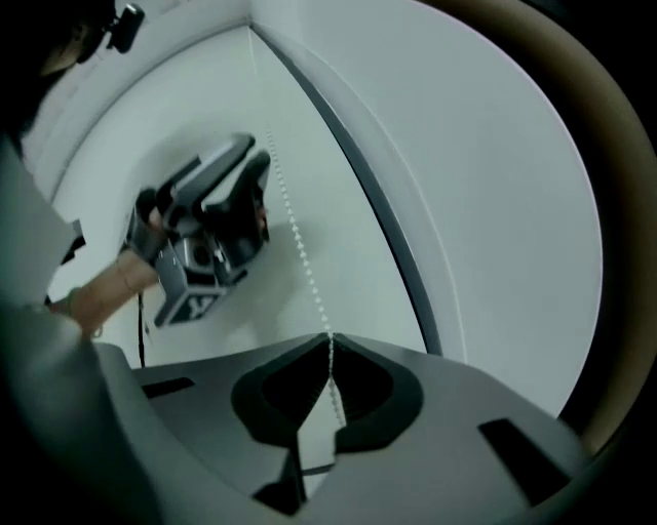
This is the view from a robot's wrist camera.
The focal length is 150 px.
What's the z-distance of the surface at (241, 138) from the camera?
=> 106 mm
